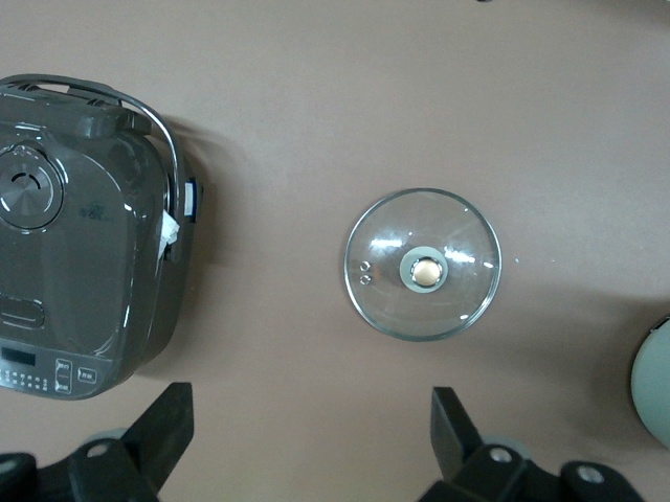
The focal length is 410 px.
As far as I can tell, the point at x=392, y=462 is sixty-eight centimetres from the camera.
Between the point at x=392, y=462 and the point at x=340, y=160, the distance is fifty centimetres.
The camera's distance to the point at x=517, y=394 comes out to sixty-five centimetres.
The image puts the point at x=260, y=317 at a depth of sixty-six centimetres.
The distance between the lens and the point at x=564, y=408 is sixty-five centimetres.
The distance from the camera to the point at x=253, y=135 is sixty-two centimetres.
